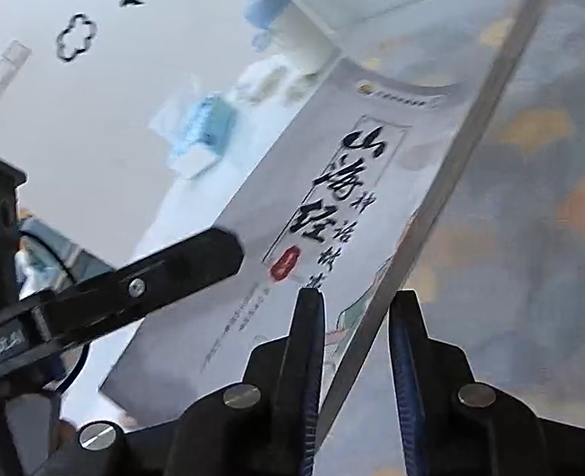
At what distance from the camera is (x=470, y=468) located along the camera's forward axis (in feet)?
0.219

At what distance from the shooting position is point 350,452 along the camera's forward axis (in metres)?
0.284

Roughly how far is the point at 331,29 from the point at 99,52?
1.200m

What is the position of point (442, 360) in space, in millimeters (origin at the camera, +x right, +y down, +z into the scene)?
(30, 26, 91)

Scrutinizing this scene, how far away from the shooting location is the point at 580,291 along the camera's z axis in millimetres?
223

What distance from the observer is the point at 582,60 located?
294 millimetres

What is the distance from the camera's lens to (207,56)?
1761mm

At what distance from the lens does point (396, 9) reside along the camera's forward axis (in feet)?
1.881

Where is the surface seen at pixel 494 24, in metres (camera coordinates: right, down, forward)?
(0.198, -0.209, 0.401)

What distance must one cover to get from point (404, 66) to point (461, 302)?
30.4 cm

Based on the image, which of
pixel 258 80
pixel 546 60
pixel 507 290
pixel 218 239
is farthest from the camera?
pixel 258 80

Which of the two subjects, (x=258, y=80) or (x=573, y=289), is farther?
(x=258, y=80)

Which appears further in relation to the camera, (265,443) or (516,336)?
(516,336)

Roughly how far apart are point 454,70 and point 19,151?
4.970 ft

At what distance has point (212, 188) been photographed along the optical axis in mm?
702

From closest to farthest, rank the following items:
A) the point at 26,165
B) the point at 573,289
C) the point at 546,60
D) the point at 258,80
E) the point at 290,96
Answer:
the point at 573,289 → the point at 546,60 → the point at 290,96 → the point at 258,80 → the point at 26,165

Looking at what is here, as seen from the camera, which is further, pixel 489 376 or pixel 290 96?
pixel 290 96

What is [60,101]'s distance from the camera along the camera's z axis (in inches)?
58.47

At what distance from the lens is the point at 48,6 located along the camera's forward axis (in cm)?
139.5

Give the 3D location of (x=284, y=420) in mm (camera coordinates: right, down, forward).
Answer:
(-2, 33, 80)

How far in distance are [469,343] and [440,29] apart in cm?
36.4

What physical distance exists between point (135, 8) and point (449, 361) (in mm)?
1850

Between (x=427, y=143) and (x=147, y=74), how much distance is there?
5.590 feet
